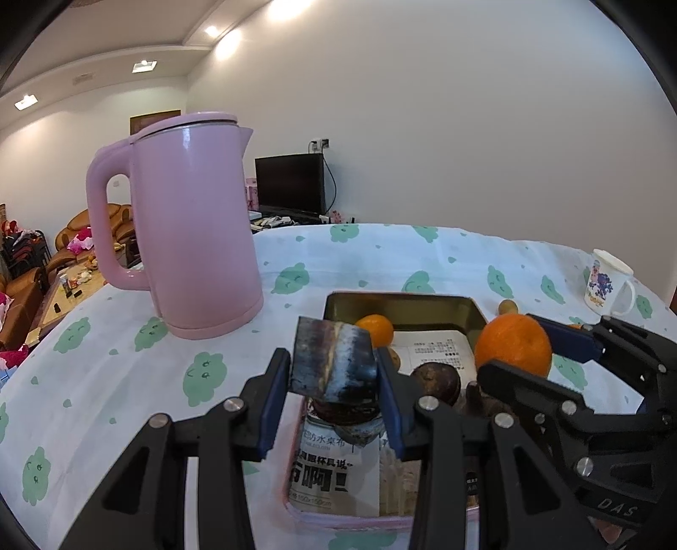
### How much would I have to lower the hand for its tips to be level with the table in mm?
72 millimeters.

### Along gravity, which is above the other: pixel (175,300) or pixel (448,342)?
Pixel (175,300).

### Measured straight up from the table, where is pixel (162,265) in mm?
82 millimeters.

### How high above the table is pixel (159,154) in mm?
189 millimeters.

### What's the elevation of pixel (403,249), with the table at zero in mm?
34 millimeters.

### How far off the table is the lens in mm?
166 millimeters.

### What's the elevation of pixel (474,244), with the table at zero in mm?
46 millimeters.

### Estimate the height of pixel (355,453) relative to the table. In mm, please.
0 millimeters.

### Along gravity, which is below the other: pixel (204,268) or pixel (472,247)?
Pixel (472,247).

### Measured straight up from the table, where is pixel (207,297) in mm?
43 millimeters.

